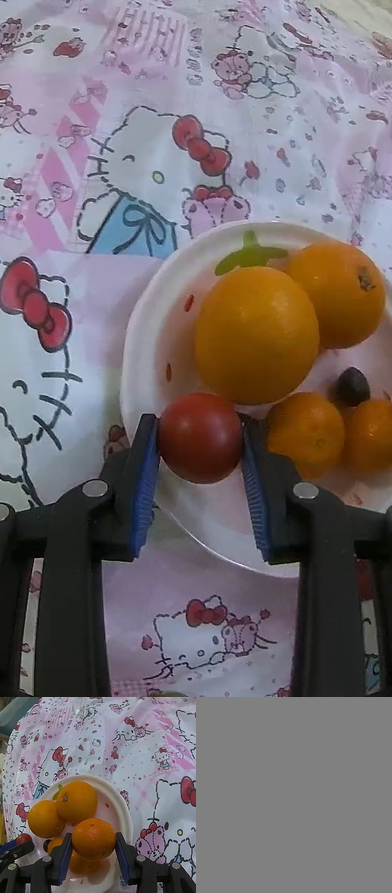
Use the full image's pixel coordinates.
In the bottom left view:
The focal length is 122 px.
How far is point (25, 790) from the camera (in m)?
0.271
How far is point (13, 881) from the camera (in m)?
0.049
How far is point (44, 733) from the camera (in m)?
0.304
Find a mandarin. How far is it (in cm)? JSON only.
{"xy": [93, 839], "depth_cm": 10.0}
